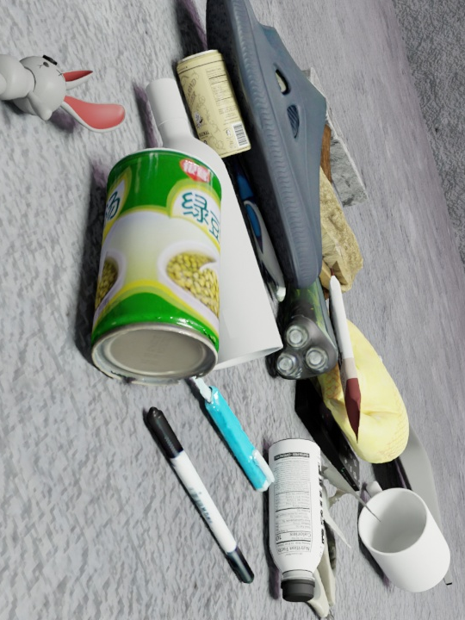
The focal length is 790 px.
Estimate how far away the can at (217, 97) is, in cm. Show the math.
Endpoints: (196, 54), (229, 156)
Physical size ≈ 8.5 cm
Size in pixels = sqrt((229 - 196)^2 + (156 - 54)^2) = 107 px
Depth = focal length * physical size / size in pixels = 790 * 8.5 / 107 = 62.8 cm
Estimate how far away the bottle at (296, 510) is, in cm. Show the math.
Endpoints: (291, 439), (300, 601)
Physical size ≈ 12.1 cm
Size in pixels = sqrt((300 - 291)^2 + (601 - 439)^2) = 162 px
Depth = focal length * physical size / size in pixels = 790 * 12.1 / 162 = 59.0 cm
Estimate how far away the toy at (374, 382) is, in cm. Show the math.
Endpoints: (347, 325), (409, 435)
Physical size ≈ 12.7 cm
Size in pixels = sqrt((409 - 347)^2 + (435 - 325)^2) = 126 px
Depth = focal length * physical size / size in pixels = 790 * 12.7 / 126 = 79.6 cm
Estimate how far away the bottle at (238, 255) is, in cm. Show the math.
Endpoints: (174, 78), (244, 362)
Physical size ≈ 19.4 cm
Size in pixels = sqrt((244 - 174)^2 + (362 - 78)^2) = 292 px
Depth = focal length * physical size / size in pixels = 790 * 19.4 / 292 = 52.5 cm
